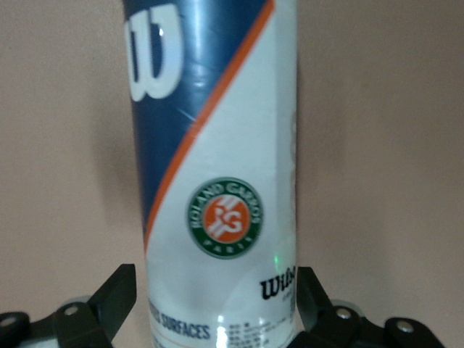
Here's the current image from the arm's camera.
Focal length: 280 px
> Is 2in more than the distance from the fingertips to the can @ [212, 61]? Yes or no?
no
